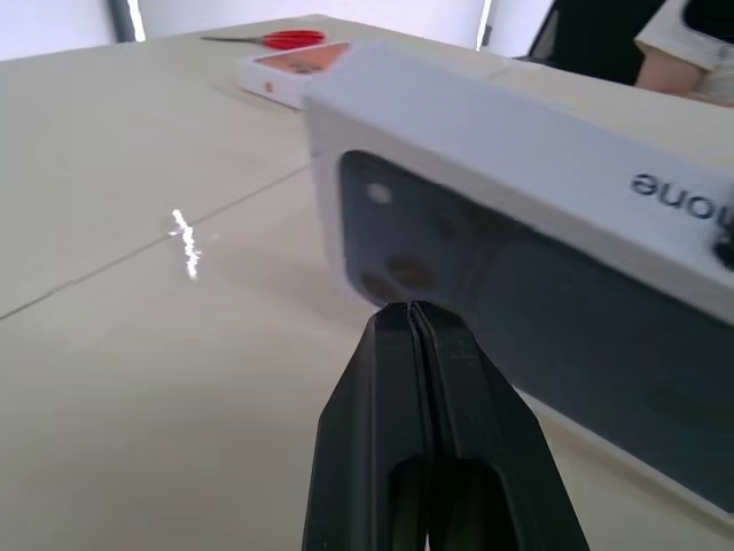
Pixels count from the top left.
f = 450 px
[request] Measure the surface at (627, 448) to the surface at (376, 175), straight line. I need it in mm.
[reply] That's roughly 100mm.
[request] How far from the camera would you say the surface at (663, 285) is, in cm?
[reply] That's 9.1cm.
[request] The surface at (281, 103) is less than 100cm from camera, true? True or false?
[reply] True
